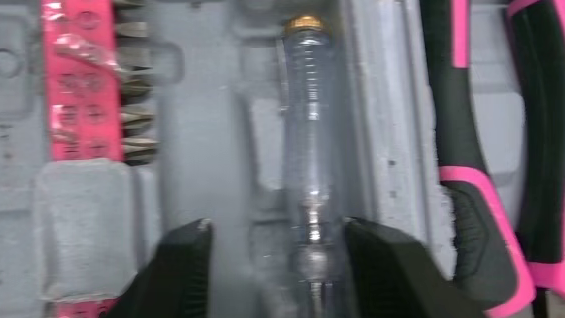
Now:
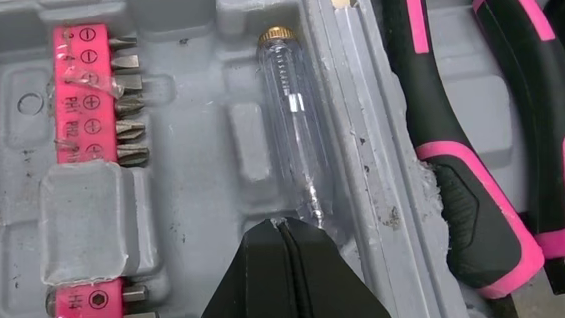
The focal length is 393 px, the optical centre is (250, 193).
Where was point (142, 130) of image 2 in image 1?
[150, 120]
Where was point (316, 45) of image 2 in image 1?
[355, 45]
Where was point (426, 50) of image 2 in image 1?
[464, 65]
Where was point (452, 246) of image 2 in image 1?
[457, 273]
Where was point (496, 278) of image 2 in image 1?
[491, 306]
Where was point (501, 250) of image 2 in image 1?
[500, 283]
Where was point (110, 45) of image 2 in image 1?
[113, 6]
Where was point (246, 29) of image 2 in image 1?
[274, 6]
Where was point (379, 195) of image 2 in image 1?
[400, 223]
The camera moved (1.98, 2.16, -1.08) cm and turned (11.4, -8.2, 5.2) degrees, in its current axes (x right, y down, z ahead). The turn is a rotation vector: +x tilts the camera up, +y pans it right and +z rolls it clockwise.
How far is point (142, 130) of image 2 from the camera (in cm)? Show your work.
In image 1: (150, 120)
Lens distortion: small
Corrected for the turn = (150, 120) rotated by (-11.4, 8.2, -5.2) degrees = (207, 206)
Disparity in y = 206 − 130 = 76 px
Pixels from centre = 206 − 193 = 13 px
Depth = (focal length × move down − pixels from centre × move ahead) / disparity = (393 × 2.16 − 13 × (-1.08)) / 76 = (848.88 − (-14.04)) / 76 = 862.92 / 76 = 11.4 cm
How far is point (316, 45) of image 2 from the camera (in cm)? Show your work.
In image 1: (355, 45)
Lens distortion: small
Corrected for the turn = (355, 45) rotated by (-11.4, 8.2, -5.2) degrees = (400, 113)
Disparity in x = 400 − 316 = 84 px
Pixels from centre = 400 − 250 = 150 px
Depth = (focal length × move right − pixels from centre × move ahead) / disparity = (393 × 1.98 − 150 × (-1.08)) / 84 = (778.14 − (-162)) / 84 = 940.14 / 84 = 11.2 cm
